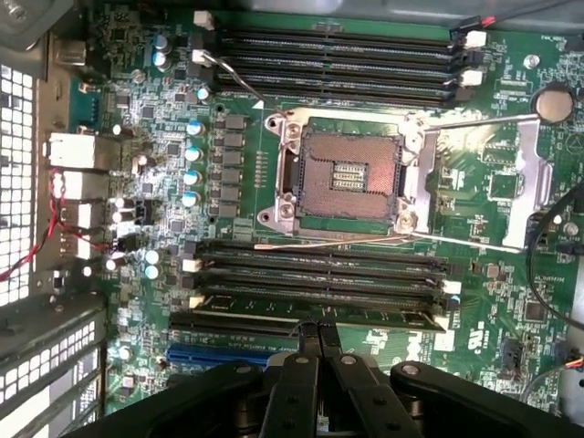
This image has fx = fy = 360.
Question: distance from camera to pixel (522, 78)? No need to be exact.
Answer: 20cm

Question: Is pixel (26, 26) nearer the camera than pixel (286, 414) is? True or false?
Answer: false

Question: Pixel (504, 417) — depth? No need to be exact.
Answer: 8cm

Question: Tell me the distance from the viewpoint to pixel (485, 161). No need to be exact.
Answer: 21cm

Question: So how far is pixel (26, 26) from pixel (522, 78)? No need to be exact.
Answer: 25cm

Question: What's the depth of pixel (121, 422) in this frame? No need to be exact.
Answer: 7cm

